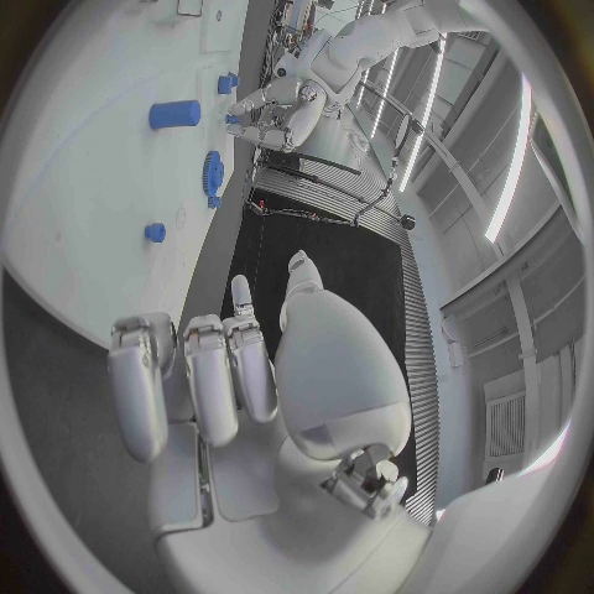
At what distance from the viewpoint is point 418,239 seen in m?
1.83

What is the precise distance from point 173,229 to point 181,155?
69mm

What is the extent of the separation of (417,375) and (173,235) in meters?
1.70

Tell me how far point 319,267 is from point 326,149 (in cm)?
58.9

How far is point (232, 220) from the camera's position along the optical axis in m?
0.50

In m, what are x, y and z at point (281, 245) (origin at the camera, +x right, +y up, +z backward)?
(-0.065, 0.257, -1.040)

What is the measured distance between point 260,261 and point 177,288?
2.640 feet

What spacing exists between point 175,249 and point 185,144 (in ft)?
0.33

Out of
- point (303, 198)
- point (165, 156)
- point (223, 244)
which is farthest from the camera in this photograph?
point (303, 198)

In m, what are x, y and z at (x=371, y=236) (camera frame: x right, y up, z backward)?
(0.667, 0.396, -1.266)

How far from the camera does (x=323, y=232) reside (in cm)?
114.1

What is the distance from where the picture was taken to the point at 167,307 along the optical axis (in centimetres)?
17.2

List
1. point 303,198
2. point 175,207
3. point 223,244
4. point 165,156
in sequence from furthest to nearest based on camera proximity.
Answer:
point 303,198, point 223,244, point 175,207, point 165,156

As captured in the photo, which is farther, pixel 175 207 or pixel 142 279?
pixel 175 207

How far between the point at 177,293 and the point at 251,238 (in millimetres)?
859

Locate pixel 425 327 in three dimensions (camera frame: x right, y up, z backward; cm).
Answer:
(129.9, -24.3, -131.3)

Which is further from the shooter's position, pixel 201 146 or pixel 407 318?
pixel 407 318

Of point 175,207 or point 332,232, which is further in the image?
point 332,232

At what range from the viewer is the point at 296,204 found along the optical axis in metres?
1.07

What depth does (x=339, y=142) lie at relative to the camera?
2.186ft

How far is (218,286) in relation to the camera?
0.46m

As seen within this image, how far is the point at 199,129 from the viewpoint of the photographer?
0.15 metres

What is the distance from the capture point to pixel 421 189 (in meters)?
2.24
